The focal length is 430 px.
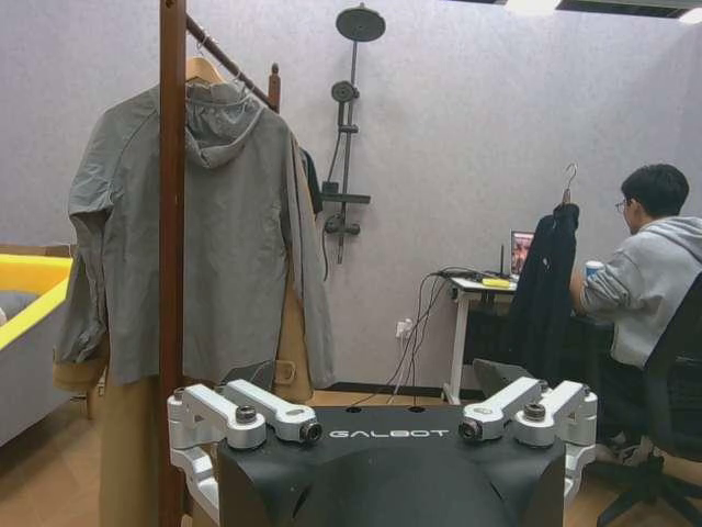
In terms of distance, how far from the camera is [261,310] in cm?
96.1

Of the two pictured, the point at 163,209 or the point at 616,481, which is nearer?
the point at 163,209

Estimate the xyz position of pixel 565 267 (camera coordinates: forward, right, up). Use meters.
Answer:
(1.418, 0.701, 0.006)

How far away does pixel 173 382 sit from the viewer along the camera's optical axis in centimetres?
90.8

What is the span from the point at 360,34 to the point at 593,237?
64.83 inches

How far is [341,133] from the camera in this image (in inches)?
90.84

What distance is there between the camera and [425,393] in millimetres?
2453

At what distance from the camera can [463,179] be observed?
2.35 metres

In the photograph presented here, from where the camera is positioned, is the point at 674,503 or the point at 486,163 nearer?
the point at 674,503

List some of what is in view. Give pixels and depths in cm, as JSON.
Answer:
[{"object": "black garment", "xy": [543, 292], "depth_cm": 149.2}]

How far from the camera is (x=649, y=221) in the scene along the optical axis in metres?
1.53

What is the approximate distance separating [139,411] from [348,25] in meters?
1.76

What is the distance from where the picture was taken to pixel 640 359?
142.8 cm

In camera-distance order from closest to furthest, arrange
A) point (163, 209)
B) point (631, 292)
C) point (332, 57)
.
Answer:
1. point (163, 209)
2. point (631, 292)
3. point (332, 57)

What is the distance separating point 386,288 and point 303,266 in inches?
59.52

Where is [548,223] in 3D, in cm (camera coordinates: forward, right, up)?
(155.4, 70.8, 16.5)

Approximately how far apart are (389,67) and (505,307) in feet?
4.51

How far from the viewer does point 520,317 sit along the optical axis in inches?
64.98
